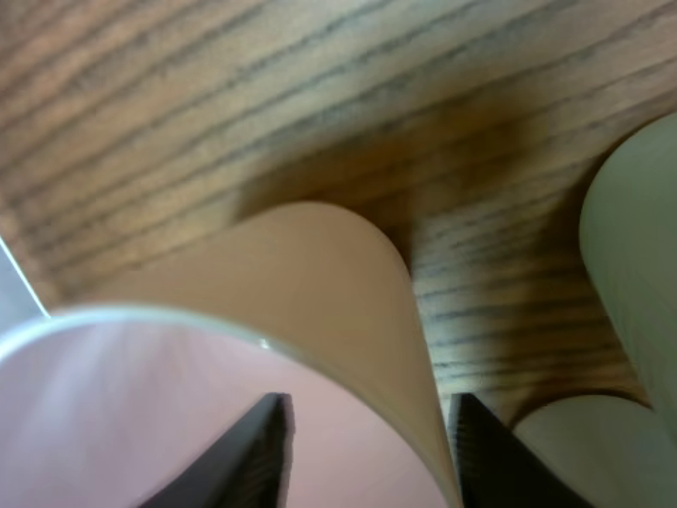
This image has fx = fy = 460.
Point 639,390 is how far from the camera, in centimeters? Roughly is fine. Somewhere near 14 cm.
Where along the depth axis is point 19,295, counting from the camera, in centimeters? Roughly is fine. About 16 cm.
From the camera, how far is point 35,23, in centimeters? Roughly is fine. It's roughly 13 cm from the lens.
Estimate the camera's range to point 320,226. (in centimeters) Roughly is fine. 11 cm.
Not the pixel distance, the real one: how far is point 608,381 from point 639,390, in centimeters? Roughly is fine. That's roughly 1 cm.
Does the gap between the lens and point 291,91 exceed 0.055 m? yes
